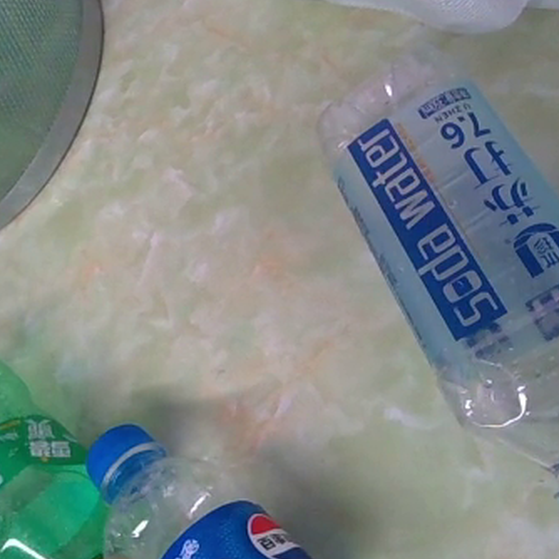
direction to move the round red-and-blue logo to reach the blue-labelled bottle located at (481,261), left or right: right
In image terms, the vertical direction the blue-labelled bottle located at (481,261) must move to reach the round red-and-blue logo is down.
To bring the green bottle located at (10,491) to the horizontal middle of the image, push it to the right.
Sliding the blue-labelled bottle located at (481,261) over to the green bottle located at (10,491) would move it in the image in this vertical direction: down.
